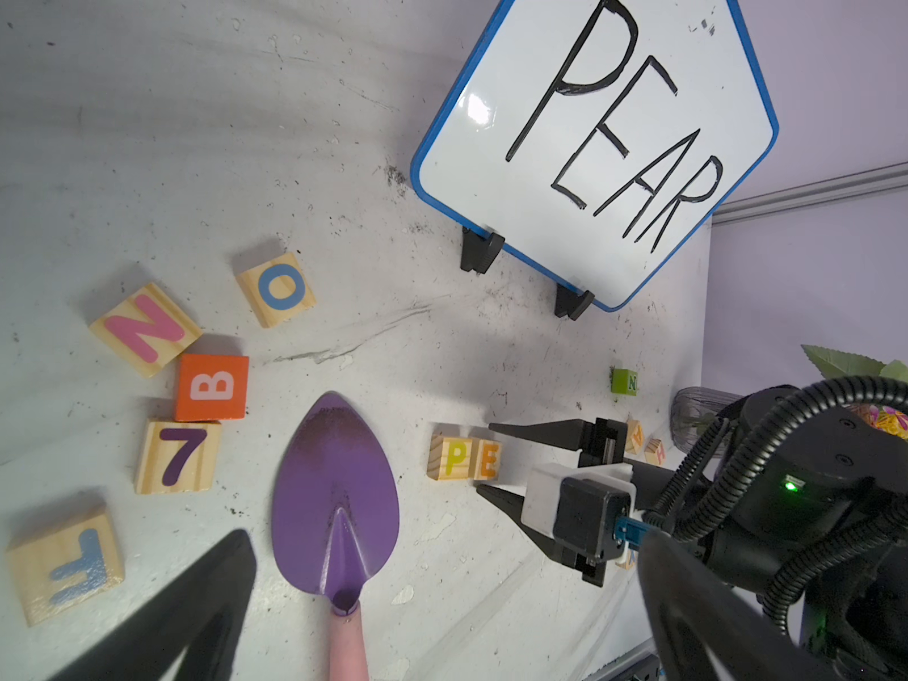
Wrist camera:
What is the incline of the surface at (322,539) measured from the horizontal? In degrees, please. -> 26°
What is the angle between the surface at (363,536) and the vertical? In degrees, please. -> 82°
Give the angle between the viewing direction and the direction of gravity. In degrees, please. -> 41°
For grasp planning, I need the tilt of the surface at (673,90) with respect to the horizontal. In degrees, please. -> 45°
